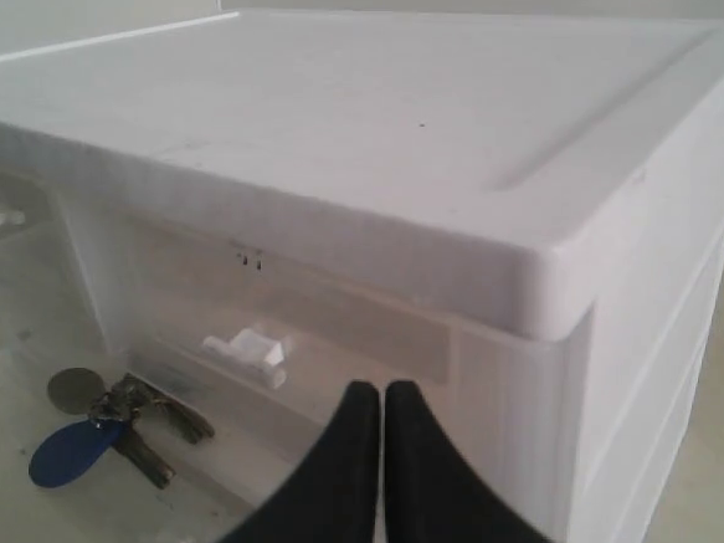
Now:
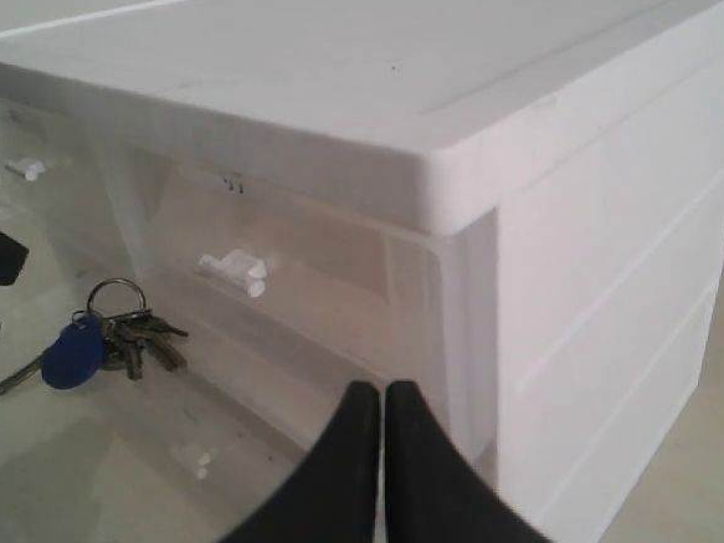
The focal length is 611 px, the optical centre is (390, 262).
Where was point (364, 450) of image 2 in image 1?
on the gripper
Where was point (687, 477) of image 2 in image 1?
[697, 518]
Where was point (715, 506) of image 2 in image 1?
out of view
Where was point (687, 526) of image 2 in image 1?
out of view
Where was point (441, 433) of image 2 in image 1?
on the gripper
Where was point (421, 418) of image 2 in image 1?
on the gripper
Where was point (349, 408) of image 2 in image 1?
on the gripper
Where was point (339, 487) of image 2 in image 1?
on the gripper
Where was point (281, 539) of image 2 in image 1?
on the gripper
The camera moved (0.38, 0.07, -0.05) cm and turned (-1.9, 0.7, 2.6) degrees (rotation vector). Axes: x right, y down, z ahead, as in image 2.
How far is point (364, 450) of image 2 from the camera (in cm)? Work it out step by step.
Same point in image 1: it moves with the camera, so can't triangulate
Estimated depth ≈ 8.9 cm
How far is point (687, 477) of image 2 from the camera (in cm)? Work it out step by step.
Same point in image 1: (697, 518)
Lens distortion: small
Without the rotation = (697, 518) rotated by (1.9, -0.7, -2.6) degrees = (694, 479)
Parallax in x = 694 - 687 = 7 px, too small to triangulate
Estimated depth ≈ 33.4 cm
